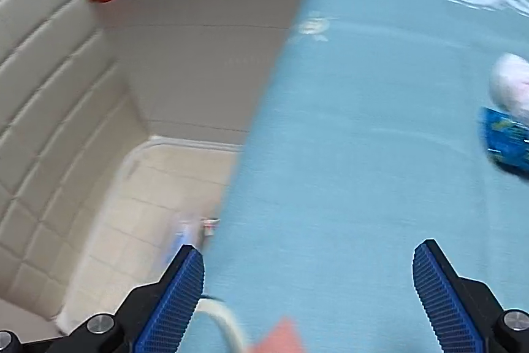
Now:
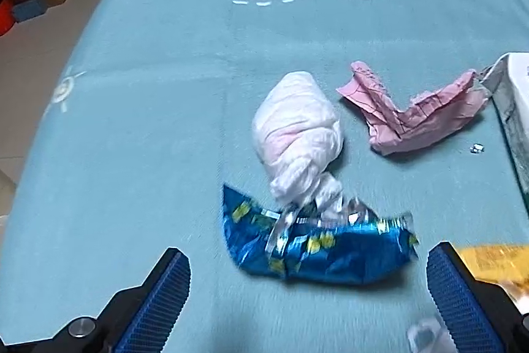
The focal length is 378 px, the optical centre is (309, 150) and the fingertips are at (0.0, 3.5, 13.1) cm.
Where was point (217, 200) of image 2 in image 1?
[470, 121]
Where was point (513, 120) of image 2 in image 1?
out of view
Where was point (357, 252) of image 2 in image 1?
out of view
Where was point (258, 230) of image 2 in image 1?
[512, 135]
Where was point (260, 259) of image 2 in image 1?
[517, 152]
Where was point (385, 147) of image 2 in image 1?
out of view
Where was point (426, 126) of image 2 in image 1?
out of view
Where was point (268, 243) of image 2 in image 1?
[526, 140]
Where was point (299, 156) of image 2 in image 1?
out of view
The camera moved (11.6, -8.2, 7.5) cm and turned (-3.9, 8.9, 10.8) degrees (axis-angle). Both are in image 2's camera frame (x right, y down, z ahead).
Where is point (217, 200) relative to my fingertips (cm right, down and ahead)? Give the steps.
In image 1: (470, 121)
Lens distortion: too large to triangulate
Depth ≈ 19.0 cm
Right of the camera = (x - centre x) * depth / focal length = (217 - 309) * 19.0 / 378 = -4.6 cm
Down from the camera = (y - centre y) * depth / focal length = (200 - 150) * 19.0 / 378 = 2.5 cm
Offset = (right, down, depth) - fingertips = (-4.6, 2.5, 19.0) - (0.0, 3.5, 13.1) = (-4.6, -1.0, 5.9) cm
Is that point where the fingertips would close? no
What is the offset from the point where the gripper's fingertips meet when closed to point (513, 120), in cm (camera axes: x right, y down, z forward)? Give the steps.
In image 1: out of view, so can't triangulate
Depth ≈ 18.9 cm
Right of the camera ≈ 11.4 cm
Down from the camera ≈ -1.7 cm
Offset = (right, down, depth) - fingertips = (11.4, -1.7, 18.9) - (0.0, 3.5, 13.1) = (11.4, -5.2, 5.8) cm
Is that point where the fingertips would close? no
